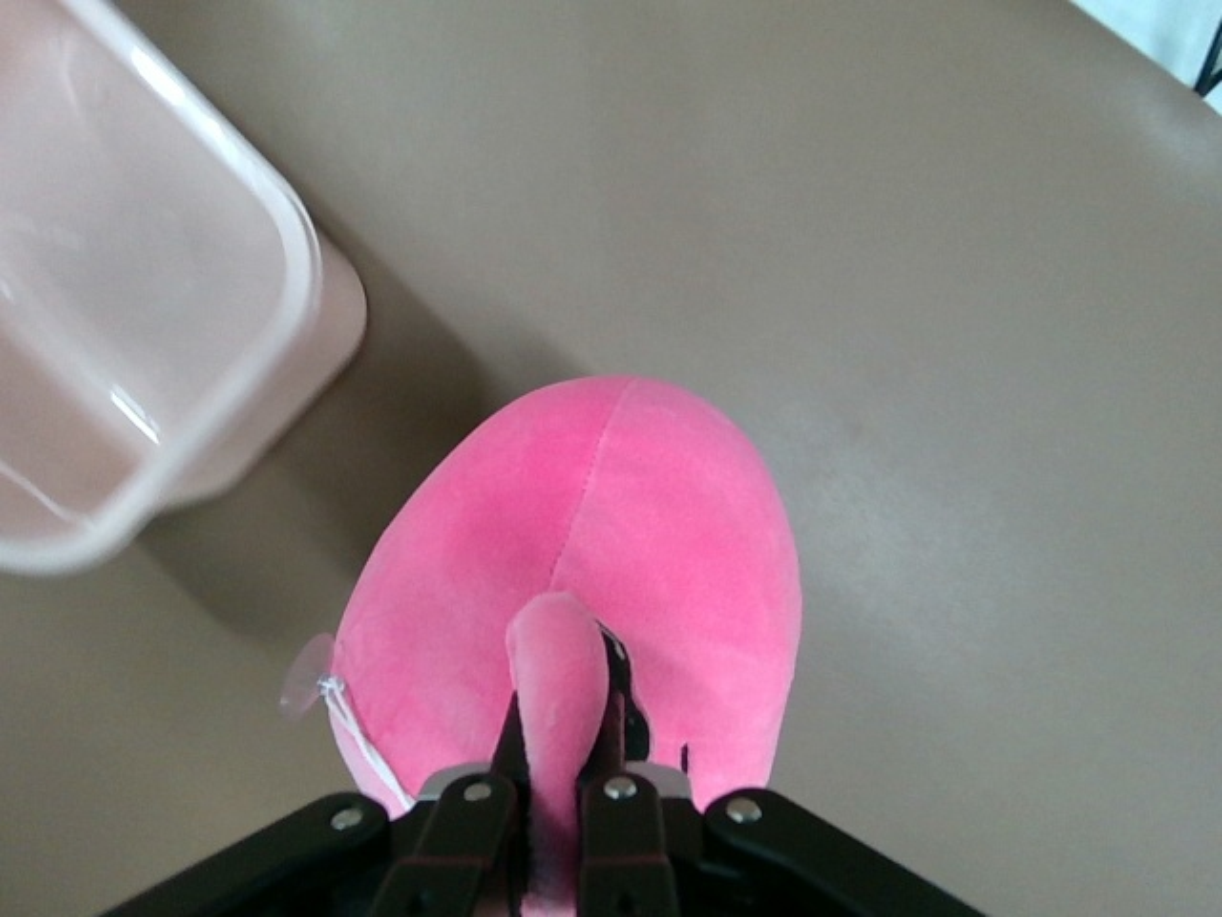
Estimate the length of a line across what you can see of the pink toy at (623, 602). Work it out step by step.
Actual span ≈ 13.6 cm
Edges: (358, 781), (778, 498)
Span in pixels = √((778 - 358)² + (781 - 498)²) = 506 px
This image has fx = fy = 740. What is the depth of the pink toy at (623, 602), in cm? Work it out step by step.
Depth = focal length × actual span / span in pixels = 740 × 13.6 / 506 = 19.9 cm
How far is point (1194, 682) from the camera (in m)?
0.47
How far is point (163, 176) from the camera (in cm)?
48.6
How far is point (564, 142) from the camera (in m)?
0.47
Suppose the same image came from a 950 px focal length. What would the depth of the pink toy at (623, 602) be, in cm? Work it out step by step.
Depth = focal length × actual span / span in pixels = 950 × 13.6 / 506 = 25.5 cm
